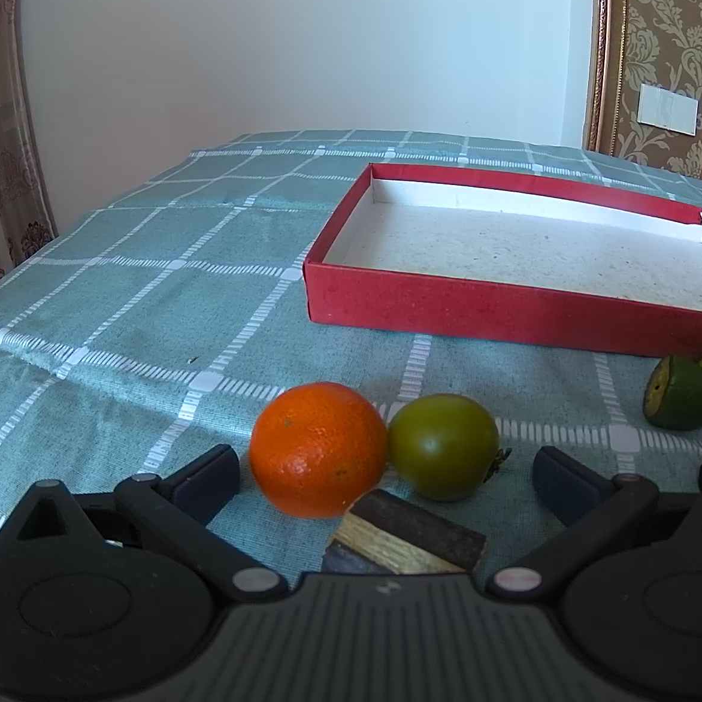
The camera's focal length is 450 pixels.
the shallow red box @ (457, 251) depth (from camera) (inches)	11.2
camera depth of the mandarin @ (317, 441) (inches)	4.8
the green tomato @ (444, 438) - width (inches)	1.3
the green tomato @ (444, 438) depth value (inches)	5.1
